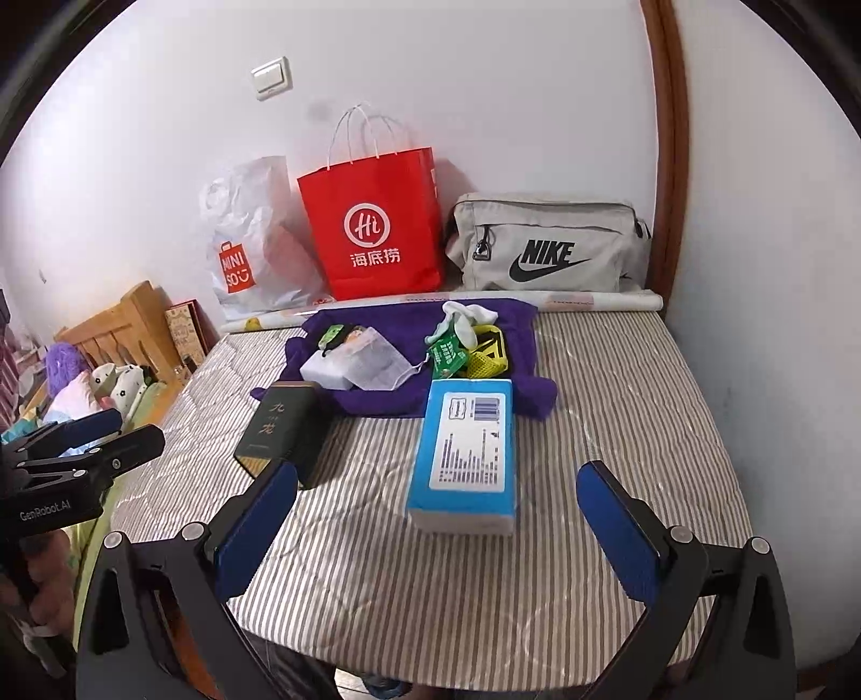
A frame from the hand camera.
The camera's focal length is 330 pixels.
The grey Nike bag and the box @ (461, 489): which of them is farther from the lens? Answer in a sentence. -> I think the grey Nike bag.
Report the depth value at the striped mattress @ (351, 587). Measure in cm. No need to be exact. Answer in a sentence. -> I'd estimate 26 cm.
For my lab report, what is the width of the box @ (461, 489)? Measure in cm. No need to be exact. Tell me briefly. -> Maybe 9 cm.
